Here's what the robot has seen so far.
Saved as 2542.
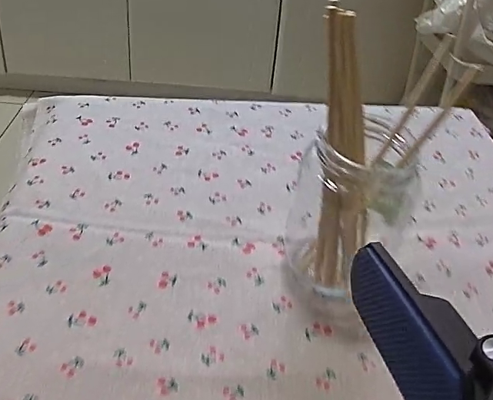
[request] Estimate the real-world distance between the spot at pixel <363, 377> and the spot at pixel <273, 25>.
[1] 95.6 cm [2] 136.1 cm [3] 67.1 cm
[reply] 1
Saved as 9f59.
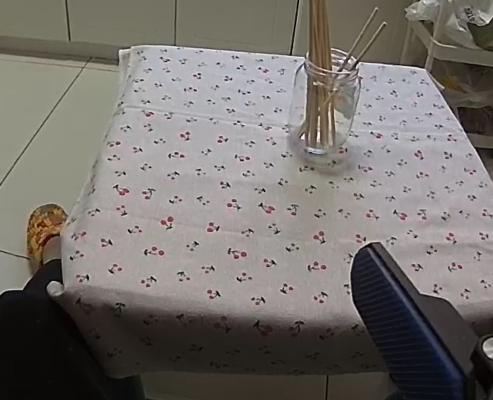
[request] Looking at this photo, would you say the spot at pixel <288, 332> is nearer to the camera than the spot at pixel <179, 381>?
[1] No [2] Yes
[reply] 2
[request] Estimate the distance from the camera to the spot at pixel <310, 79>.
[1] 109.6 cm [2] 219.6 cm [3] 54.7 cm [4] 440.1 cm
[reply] 3
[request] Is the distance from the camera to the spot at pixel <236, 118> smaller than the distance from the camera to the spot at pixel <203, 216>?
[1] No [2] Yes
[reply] 1
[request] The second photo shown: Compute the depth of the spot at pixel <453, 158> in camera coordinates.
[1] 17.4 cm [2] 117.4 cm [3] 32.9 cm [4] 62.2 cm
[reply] 4
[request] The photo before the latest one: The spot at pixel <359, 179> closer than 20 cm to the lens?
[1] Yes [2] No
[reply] 2
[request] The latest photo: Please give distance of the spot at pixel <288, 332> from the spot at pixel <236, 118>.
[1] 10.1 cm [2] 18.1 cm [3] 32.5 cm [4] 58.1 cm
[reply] 3
